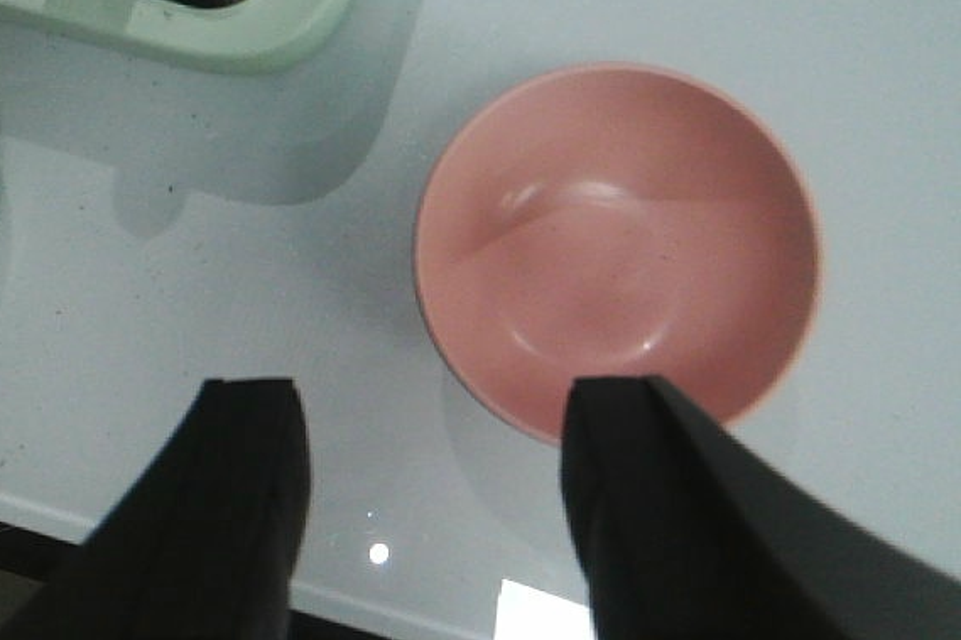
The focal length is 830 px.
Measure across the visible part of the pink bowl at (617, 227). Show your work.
Actual size ≈ 13.5 cm
Edges: (417, 273), (812, 222)
Apparent size = √((812 - 417)² + (273 - 222)²) = 398 px
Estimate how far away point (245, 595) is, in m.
0.075
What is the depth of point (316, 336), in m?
0.341
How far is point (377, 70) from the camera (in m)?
0.363
